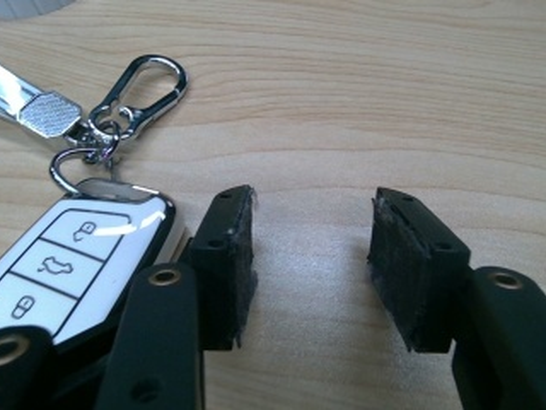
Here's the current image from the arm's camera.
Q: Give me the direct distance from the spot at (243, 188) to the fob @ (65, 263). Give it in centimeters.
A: roughly 4.7 cm
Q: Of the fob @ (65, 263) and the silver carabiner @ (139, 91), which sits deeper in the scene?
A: the silver carabiner
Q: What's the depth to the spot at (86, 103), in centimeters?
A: roughly 14.3 cm
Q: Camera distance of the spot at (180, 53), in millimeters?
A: roughly 158 mm
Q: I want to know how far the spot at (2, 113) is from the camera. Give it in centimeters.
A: roughly 13.0 cm
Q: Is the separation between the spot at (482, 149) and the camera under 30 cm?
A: yes
